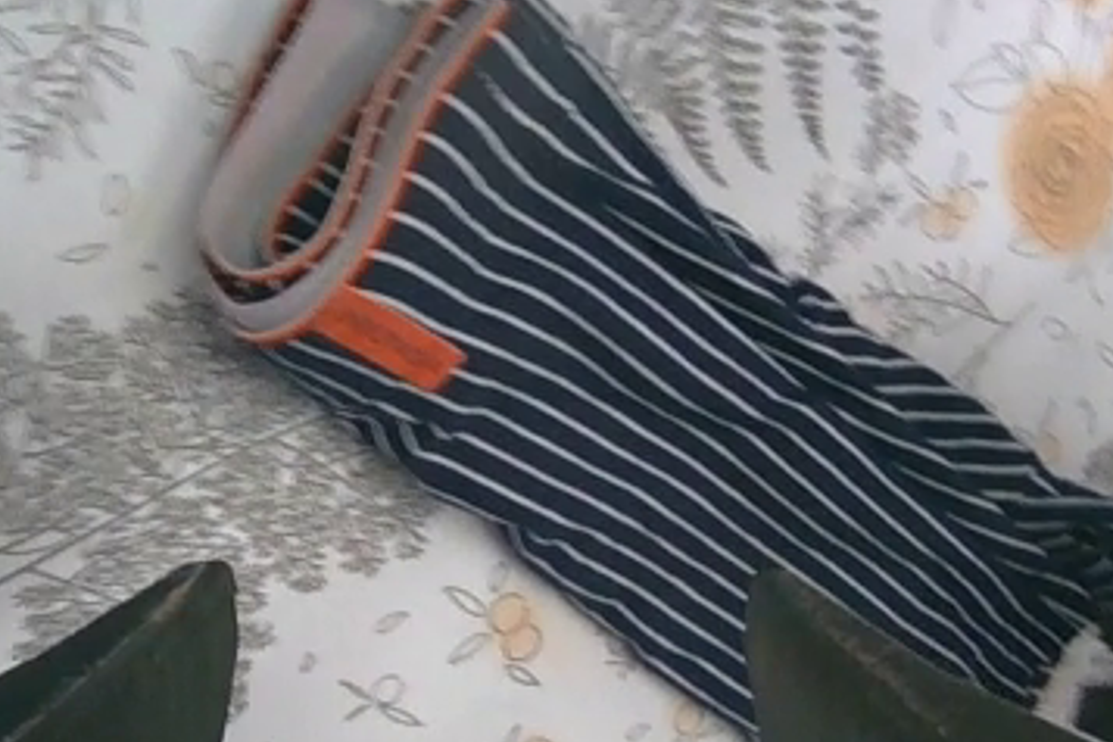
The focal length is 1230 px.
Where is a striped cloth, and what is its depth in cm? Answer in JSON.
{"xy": [444, 226], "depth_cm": 21.7}
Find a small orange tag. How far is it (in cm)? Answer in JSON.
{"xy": [353, 319], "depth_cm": 21.2}
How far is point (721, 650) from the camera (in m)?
0.29
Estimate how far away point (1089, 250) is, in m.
0.34
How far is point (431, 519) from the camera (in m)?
0.26
